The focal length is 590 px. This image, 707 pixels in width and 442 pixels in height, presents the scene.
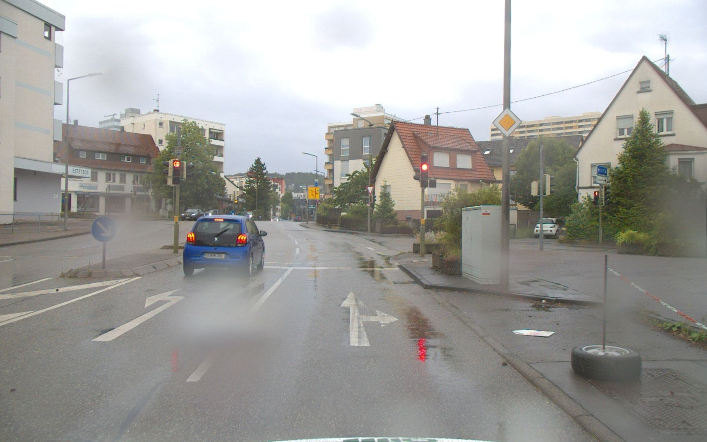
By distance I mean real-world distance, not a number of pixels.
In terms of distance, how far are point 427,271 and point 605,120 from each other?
1134 inches

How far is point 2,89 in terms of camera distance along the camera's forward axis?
124ft

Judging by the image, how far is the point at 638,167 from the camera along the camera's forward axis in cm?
3457

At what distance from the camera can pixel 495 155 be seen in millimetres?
71962

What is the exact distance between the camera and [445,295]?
11.0 metres

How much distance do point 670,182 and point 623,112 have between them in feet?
20.0

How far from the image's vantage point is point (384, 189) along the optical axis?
4793cm

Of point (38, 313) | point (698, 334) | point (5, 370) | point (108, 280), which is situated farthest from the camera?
point (108, 280)

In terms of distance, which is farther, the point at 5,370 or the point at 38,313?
the point at 38,313

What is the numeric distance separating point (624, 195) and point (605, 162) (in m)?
3.91

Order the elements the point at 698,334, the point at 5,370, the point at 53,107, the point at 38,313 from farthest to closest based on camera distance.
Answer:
the point at 53,107 → the point at 38,313 → the point at 698,334 → the point at 5,370

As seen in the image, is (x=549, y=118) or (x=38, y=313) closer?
(x=38, y=313)

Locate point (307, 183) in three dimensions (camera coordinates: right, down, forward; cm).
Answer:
(-679, -425, 7739)

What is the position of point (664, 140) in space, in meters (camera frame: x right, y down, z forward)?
(18.62, -4.45, 36.24)

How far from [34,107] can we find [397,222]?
91.2 feet

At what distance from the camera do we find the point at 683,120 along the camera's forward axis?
35.7 meters

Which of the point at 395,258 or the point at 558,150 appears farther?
the point at 558,150

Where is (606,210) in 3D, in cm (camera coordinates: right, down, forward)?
(1489, -37, 3579)

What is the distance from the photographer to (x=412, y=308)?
9822 millimetres

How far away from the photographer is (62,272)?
13211 millimetres

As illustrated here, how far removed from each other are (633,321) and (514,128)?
462cm

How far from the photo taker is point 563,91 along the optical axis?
37.2 feet

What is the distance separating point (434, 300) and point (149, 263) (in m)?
8.04
